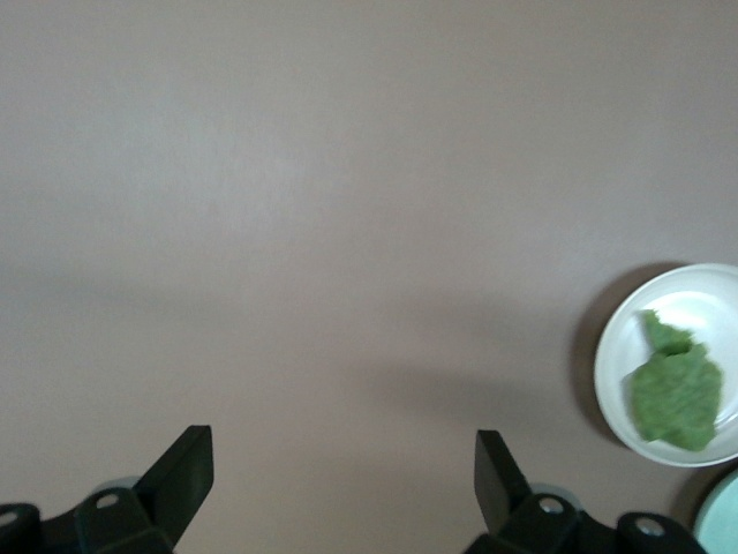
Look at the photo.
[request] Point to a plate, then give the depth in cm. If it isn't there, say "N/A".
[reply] (616,374), 44 cm
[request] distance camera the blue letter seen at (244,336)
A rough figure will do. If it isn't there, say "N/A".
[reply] N/A
